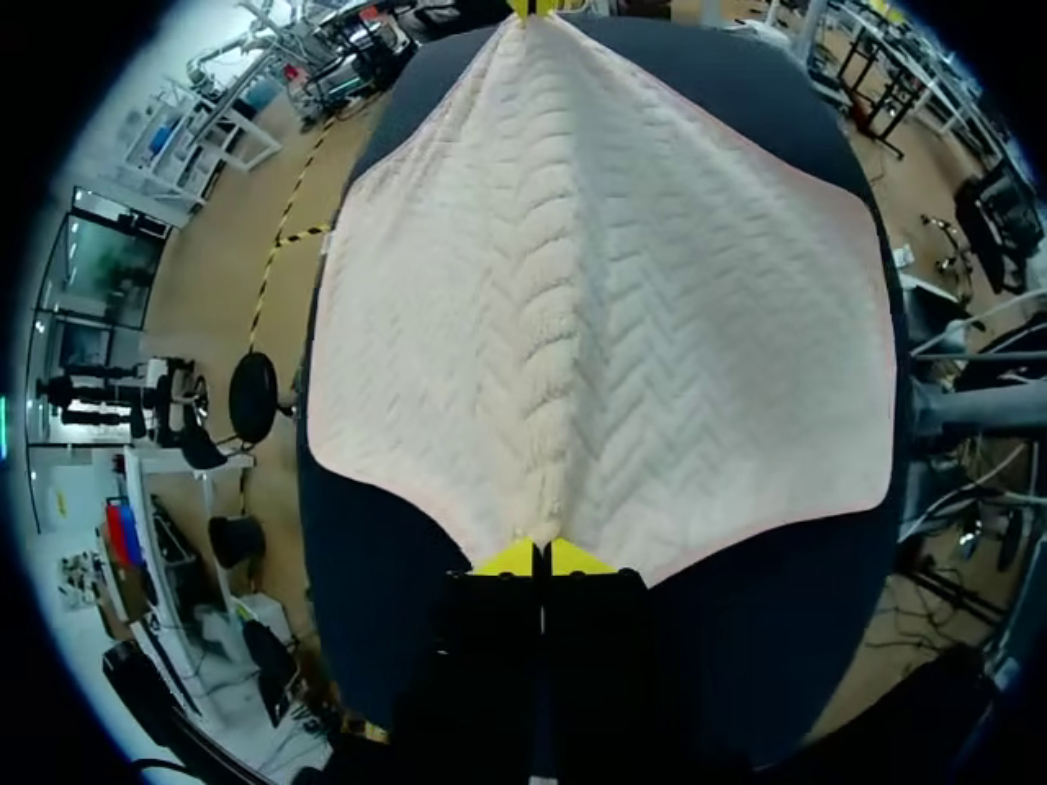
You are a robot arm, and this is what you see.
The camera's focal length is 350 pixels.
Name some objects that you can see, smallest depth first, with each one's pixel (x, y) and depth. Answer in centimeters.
- black office chair: [254, 399]; 85.6 cm
- black round stool: [252, 386]; 85.8 cm

